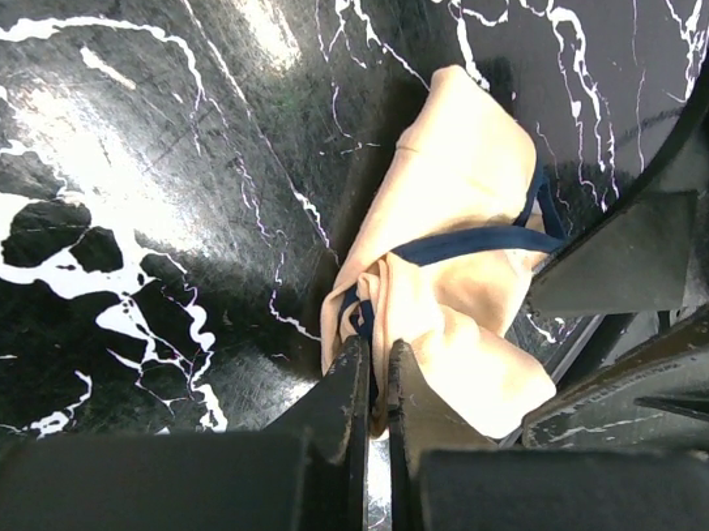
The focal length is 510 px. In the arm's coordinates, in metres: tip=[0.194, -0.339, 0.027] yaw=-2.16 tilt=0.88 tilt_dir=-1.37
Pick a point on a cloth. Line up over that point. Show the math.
Cloth: pixel (473, 281)
Going straight down, the gripper lands at: (346, 333)
Error right in the picture ≈ 0.043 m
Error up in the picture ≈ 0.013 m
Picture right, in the arm's axes = (cos(yaw), sin(yaw)) = (cos(-2.16), sin(-2.16)) = (-0.556, -0.831)
Picture up, in the arm's axes = (-sin(yaw), cos(yaw)) = (0.831, -0.556)
Move = error right · picture right + error up · picture up = 0.043 · (-0.556, -0.831) + 0.013 · (0.831, -0.556) = (-0.013, -0.043) m
Goal = tip + move = (0.194, -0.339) + (-0.013, -0.043) = (0.181, -0.382) m
Distance to move = √((-0.013)² + (-0.043)²) = 0.045 m
Already lined up (within 0.02 m)? 0.045 ≥ 0.02, so no
